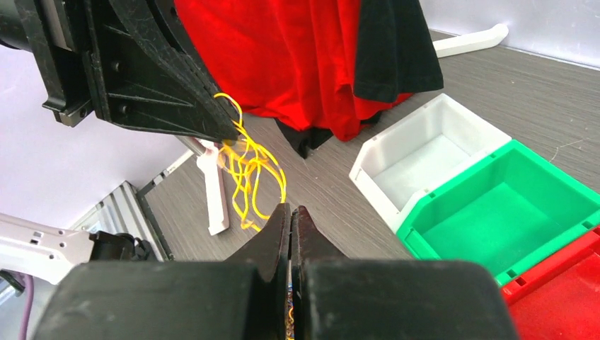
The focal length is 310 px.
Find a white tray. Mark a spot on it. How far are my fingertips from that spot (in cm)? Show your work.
Where the fingertips would meet: pixel (290, 211), depth ≈ 14.9 cm
White tray: pixel (440, 139), depth ≈ 49.5 cm
Ahead = object depth − fingertip depth = 49.5 − 14.9 = 34.6 cm
Right of the fingertips ≈ 23.7 cm
Down from the fingertips ≈ -7.3 cm
Distance = √(ahead² + right² + down²) = √(34.6² + 23.7² + (-7.3)²) = 42.6 cm
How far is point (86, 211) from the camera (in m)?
0.73
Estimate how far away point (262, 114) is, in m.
0.68
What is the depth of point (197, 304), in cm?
3.1
